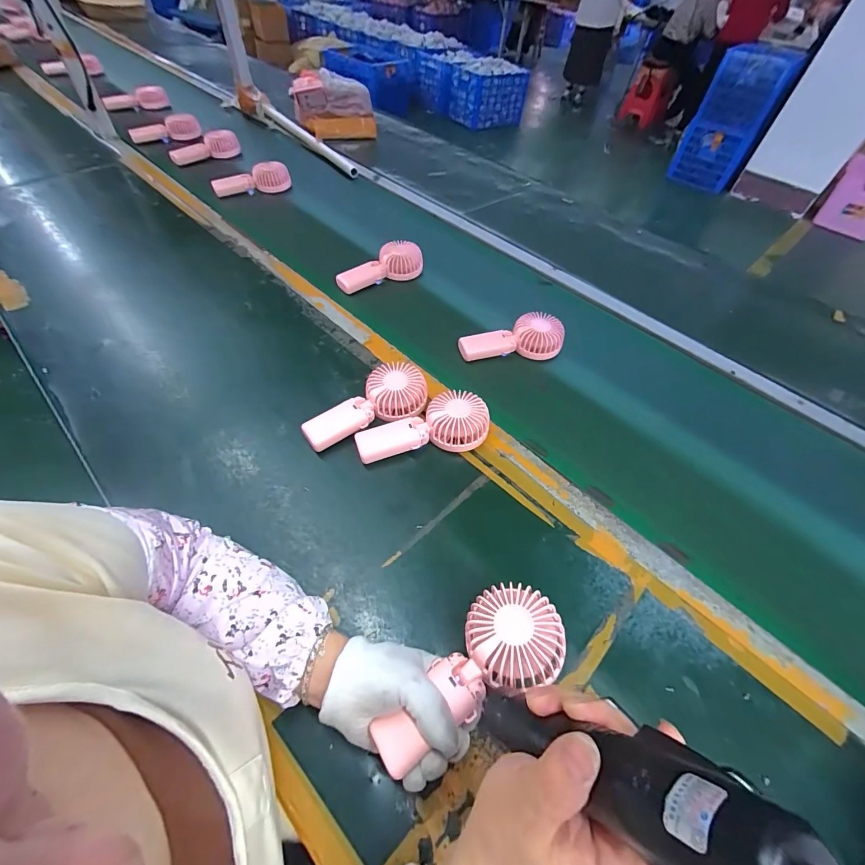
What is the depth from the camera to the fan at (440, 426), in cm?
53.6
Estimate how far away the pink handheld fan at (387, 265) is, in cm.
78.0
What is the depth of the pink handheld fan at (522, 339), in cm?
67.0
